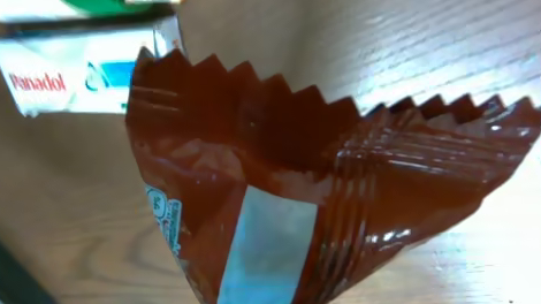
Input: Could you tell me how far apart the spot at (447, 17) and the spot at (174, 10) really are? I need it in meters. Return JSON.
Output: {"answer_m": 0.131}
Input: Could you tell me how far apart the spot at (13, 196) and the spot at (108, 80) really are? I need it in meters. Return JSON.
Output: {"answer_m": 0.233}
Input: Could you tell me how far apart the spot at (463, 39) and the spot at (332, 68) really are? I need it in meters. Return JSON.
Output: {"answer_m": 0.057}
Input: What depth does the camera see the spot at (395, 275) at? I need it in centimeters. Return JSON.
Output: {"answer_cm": 25.5}
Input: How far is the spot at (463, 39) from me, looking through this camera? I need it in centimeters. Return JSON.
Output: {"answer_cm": 16.8}
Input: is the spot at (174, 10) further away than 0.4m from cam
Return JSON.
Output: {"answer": false}
